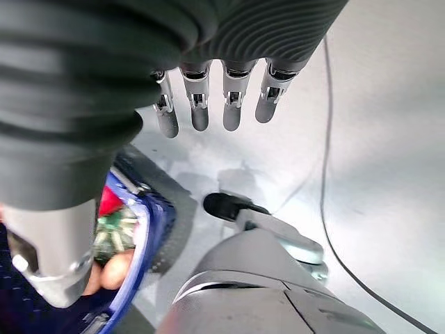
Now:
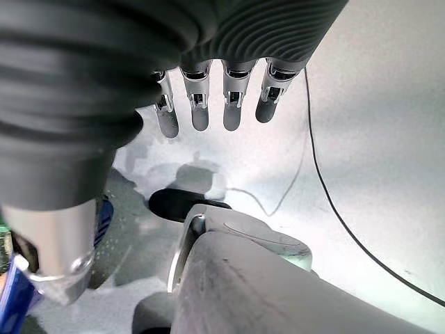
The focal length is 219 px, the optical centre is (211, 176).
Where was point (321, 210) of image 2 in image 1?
[356, 212]
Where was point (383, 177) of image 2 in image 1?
[422, 179]
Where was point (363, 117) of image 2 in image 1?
[399, 122]
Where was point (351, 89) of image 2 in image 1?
[385, 96]
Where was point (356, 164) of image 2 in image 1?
[393, 167]
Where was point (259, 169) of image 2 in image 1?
[295, 176]
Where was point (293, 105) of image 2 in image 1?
[326, 116]
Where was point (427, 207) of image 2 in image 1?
out of view
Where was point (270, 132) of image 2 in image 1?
[305, 142]
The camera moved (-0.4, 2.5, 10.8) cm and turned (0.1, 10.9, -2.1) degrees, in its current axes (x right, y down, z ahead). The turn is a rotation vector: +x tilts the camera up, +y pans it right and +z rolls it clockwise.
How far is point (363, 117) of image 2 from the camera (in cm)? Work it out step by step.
In image 1: (399, 122)
Lens distortion: small
Corrected for the turn = (399, 122) rotated by (-0.1, -10.9, 2.1) degrees = (338, 135)
Shift in x = 338 - 363 = -25 px
Pixels from centre = 338 - 211 = 127 px
Depth = (focal length * move right - pixels from centre * move ahead) / shift = (219 * (-0.4) - 127 * 10.8) / (-25) = (-87.6 - 1371.6) / (-25) = -1459.2 / (-25) = 58.4 cm
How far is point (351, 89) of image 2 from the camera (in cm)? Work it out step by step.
In image 1: (385, 96)
Lens distortion: small
Corrected for the turn = (385, 96) rotated by (-0.1, -10.9, 2.1) degrees = (328, 111)
Shift in x = 328 - 351 = -23 px
Pixels from centre = 328 - 211 = 117 px
Depth = (focal length * move right - pixels from centre * move ahead) / shift = (219 * (-0.4) - 117 * 10.8) / (-23) = (-87.6 - 1263.6) / (-23) = -1351.2 / (-23) = 58.7 cm
